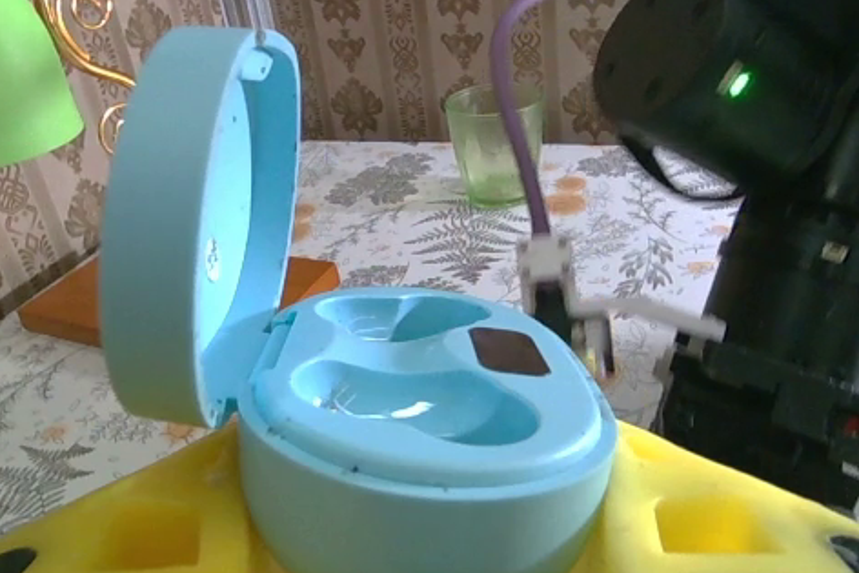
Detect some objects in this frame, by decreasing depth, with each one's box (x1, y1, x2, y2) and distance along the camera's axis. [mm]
1. green drinking glass: [444, 84, 544, 207], 597 mm
2. brown wooden board: [18, 256, 340, 347], 520 mm

